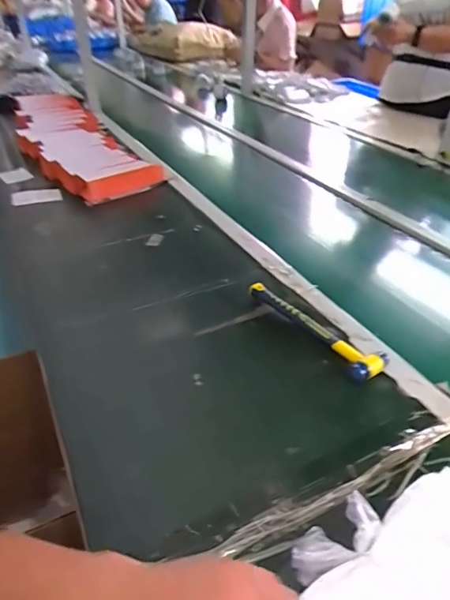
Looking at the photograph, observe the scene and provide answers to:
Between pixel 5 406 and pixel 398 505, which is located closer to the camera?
pixel 398 505

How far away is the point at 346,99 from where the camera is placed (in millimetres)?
1979

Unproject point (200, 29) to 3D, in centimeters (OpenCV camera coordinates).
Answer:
(-13.3, -149.1, 248.1)

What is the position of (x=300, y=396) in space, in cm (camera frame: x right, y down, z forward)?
(9.9, 12.7, 59.3)

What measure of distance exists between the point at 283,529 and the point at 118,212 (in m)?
0.851

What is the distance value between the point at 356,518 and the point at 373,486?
0.099m

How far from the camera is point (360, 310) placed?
1.892m

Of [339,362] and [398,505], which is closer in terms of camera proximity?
[398,505]

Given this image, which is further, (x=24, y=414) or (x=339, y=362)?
(x=24, y=414)

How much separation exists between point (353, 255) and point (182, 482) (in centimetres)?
164.7

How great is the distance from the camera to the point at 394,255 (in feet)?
6.692

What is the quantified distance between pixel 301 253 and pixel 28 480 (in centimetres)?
150.8

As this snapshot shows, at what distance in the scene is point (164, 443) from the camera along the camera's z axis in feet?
2.046

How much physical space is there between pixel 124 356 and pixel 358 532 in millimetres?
526

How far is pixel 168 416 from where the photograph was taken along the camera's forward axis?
0.627m

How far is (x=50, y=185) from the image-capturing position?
115.2cm

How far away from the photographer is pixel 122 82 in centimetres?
218.1

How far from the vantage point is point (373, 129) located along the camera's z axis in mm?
1771

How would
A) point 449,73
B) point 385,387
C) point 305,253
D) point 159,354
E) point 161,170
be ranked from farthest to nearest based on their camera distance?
point 305,253 → point 449,73 → point 161,170 → point 159,354 → point 385,387

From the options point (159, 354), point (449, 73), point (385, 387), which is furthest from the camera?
point (449, 73)

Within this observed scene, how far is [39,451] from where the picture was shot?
826mm

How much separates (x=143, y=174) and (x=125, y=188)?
0.054m

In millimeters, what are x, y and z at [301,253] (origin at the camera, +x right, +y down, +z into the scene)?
(349, -209, 2041)
